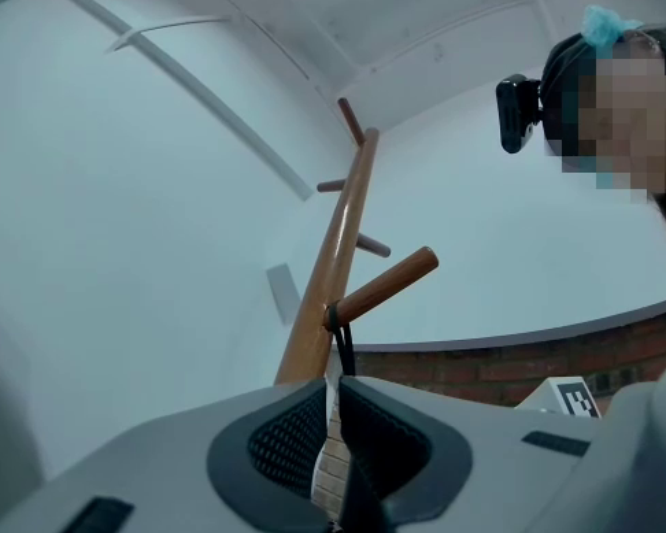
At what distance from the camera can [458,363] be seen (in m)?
0.477

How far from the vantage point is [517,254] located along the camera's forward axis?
1.366ft

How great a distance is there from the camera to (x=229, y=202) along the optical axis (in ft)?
2.390

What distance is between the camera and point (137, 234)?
46.5 centimetres

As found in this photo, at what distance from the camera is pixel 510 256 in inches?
16.74

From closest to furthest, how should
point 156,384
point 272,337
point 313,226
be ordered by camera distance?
point 156,384 → point 272,337 → point 313,226

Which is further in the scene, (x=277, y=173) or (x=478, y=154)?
(x=277, y=173)

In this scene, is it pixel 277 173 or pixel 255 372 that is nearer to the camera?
pixel 255 372

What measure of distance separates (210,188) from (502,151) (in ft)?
3.683

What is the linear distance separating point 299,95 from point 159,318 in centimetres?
149.8

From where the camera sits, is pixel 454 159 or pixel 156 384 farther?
pixel 454 159

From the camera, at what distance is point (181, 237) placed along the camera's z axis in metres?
0.567

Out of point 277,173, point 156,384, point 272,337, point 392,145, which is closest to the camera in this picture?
point 156,384

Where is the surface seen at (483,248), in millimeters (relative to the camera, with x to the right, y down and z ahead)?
(403, -53, 489)

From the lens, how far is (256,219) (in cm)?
80.6

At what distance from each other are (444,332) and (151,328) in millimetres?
760

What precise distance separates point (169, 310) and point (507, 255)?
0.922 metres

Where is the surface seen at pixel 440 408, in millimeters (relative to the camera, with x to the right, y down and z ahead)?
(42, 54, 64)

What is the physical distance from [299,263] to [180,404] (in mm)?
590

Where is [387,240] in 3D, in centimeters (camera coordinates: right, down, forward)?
(20.2, -9.9, 76.0)

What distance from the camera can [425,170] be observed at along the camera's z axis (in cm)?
87.2

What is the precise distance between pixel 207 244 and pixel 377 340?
618 mm

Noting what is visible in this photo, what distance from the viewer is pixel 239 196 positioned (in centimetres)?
76.7
